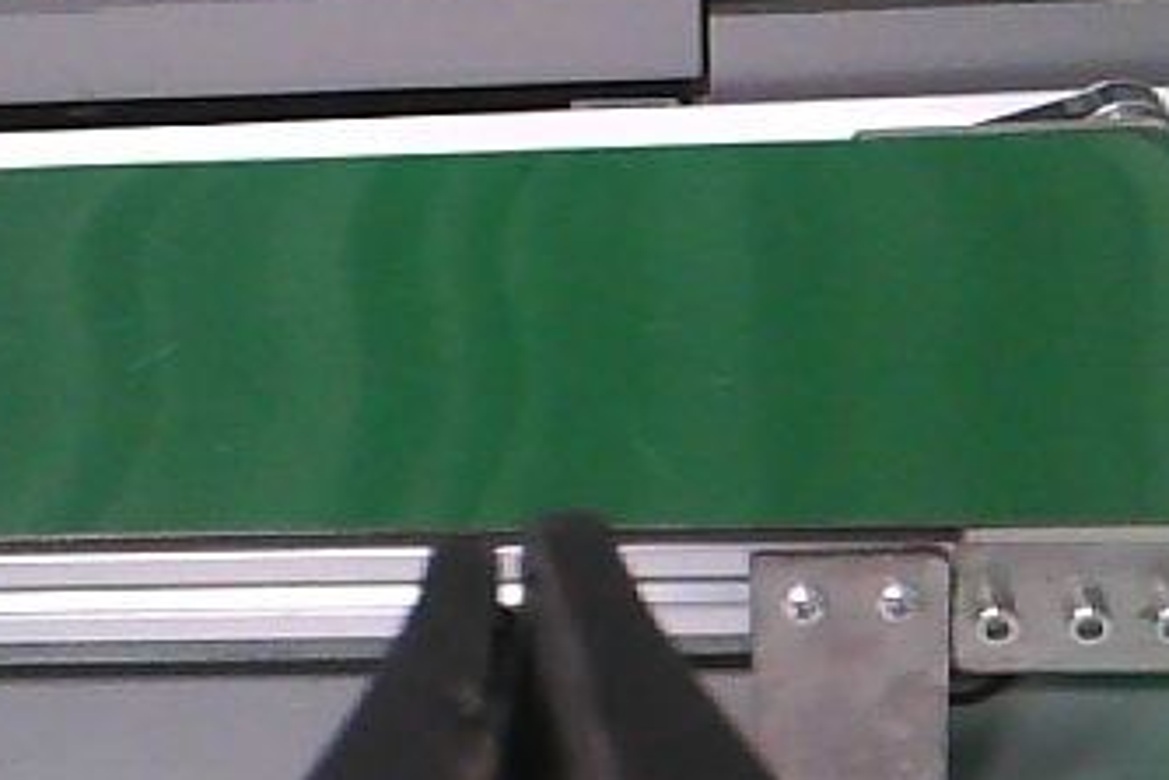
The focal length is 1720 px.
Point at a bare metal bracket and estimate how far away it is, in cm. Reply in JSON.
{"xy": [845, 627], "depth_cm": 29.7}
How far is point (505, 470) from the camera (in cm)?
31.6
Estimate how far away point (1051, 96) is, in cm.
60.7
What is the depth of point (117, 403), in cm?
34.4
